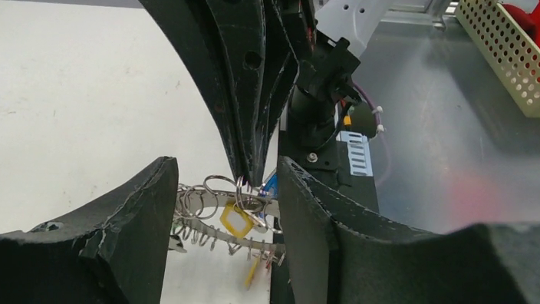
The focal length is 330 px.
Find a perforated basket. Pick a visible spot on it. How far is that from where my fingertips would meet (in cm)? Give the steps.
Where the fingertips would meet: pixel (225, 163), depth ≈ 14.9 cm
Perforated basket: pixel (517, 60), depth ≈ 50.5 cm
Forward = object depth - fingertip depth = 50.5 - 14.9 = 35.6 cm
Right of the fingertips ≈ 44.4 cm
Down from the fingertips ≈ -11.4 cm
Distance = sqrt(forward^2 + right^2 + down^2) = sqrt(35.6^2 + 44.4^2 + (-11.4)^2) = 58.0 cm
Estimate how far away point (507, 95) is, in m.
0.53
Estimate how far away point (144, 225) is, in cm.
9.1
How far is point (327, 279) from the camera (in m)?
0.07
